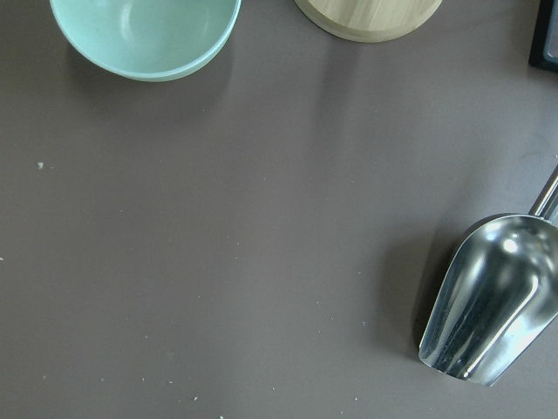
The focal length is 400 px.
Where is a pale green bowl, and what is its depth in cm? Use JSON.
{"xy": [140, 39], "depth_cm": 32.8}
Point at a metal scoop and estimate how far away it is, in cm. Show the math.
Location: (497, 300)
Opposite edges: (467, 380), (545, 185)
Size in pixels = sqrt((545 - 467)^2 + (380 - 185)^2) = 210 px
Physical size ≈ 16.8 cm
Distance = focal length * physical size / size in pixels = 400 * 16.8 / 210 = 32.0 cm
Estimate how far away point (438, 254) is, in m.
0.348
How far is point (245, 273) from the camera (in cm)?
33.7
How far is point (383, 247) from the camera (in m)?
0.345
